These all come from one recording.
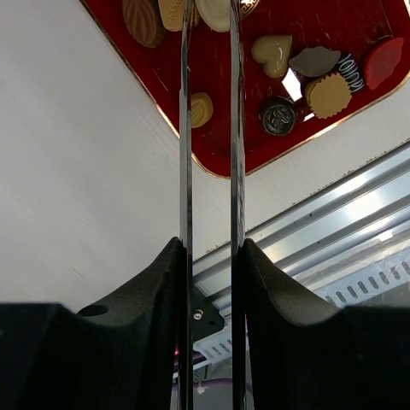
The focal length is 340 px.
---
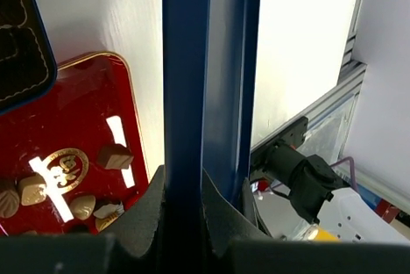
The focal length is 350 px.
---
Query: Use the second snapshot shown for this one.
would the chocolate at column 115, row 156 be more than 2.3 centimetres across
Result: Yes.
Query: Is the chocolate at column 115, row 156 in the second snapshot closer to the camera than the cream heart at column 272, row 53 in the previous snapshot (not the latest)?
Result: No.
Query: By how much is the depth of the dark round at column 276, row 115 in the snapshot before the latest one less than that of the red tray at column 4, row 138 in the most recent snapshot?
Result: 5.2 centimetres.
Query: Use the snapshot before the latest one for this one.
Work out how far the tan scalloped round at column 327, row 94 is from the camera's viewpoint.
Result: 22.4 centimetres.
